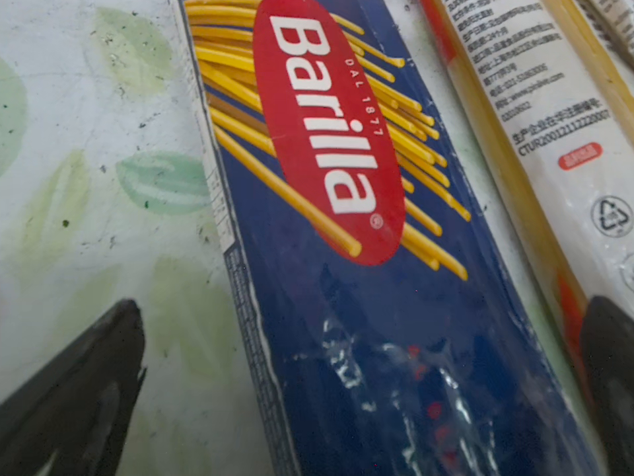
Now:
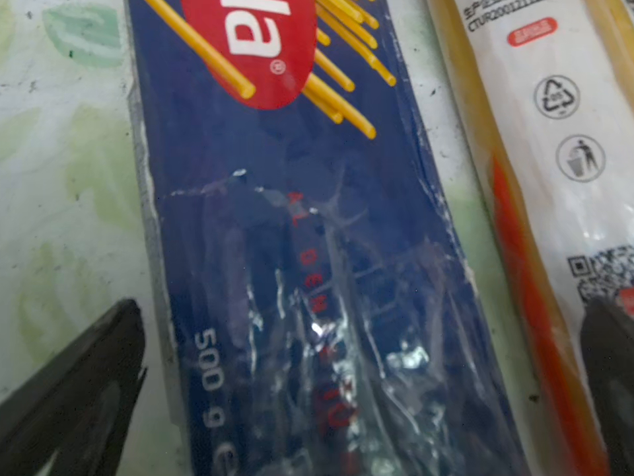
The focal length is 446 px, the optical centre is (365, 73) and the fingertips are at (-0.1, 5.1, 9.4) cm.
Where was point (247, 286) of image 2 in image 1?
[382, 448]
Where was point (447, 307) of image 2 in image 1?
[559, 442]
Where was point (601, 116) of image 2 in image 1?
out of view
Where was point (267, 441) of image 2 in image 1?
out of view
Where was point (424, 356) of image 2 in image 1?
out of view
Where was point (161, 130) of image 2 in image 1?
[275, 293]
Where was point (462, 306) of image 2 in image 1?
[570, 439]
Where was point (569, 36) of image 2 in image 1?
[614, 159]
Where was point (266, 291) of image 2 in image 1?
[401, 452]
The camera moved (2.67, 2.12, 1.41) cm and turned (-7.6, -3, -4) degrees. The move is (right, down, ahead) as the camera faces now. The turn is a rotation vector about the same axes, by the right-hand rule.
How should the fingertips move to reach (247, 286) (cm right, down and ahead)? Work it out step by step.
Same point in image 1: (382, 448)
Lens distortion: small
With the camera's turn undone = (382, 448) rotated by (7.6, 3, 4) degrees = (381, 358)
Parallax in x = 381 - 247 = 134 px
Pixels from centre = 381 - 365 = 16 px
Depth = (focal length · move right - pixels from centre · move ahead) / parallax = (446 · 2.67 - 16 · 1.41) / 134 = (1190.82 - 22.56) / 134 = 1168.26 / 134 = 8.7 cm
Right of the camera ≈ -2.3 cm
Down from the camera ≈ 3.9 cm
From the fingertips = (right, down, depth) - fingertips = (-2.3, 3.9, 8.7) - (-0.1, 5.1, 9.4) = (-2.2, -1.2, -0.7) cm
Between the fingers? maybe
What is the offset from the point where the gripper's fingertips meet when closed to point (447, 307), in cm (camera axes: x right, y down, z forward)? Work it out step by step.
Same point in image 1: (559, 442)
Lens distortion: small
With the camera's turn undone = (559, 442) rotated by (7.6, 3, 4) degrees = (545, 370)
Parallax in x = 545 - 447 = 98 px
Pixels from centre = 545 - 365 = 180 px
Depth = (focal length · move right - pixels from centre · move ahead) / parallax = (446 · 2.67 - 180 · 1.41) / 98 = (1190.82 - 253.8) / 98 = 937.02 / 98 = 9.6 cm
Right of the camera ≈ 1.8 cm
Down from the camera ≈ 4.7 cm
From the fingertips = (right, down, depth) - fingertips = (1.8, 4.7, 9.6) - (-0.1, 5.1, 9.4) = (1.9, -0.4, 0.2) cm
Between the fingers? yes
